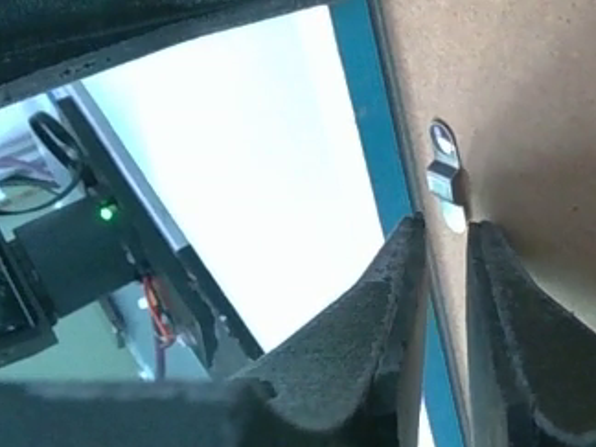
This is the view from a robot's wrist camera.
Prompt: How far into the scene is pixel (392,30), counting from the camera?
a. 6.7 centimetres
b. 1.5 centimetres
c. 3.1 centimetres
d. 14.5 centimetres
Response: d

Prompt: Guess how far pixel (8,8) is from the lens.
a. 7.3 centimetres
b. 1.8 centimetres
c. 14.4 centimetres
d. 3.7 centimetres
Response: c

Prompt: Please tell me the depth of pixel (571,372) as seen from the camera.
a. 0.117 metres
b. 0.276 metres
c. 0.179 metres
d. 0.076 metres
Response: d

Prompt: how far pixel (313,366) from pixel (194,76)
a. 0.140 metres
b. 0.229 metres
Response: b

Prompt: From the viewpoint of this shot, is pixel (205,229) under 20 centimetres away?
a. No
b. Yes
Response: a

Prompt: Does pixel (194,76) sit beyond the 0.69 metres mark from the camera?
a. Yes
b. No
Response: b

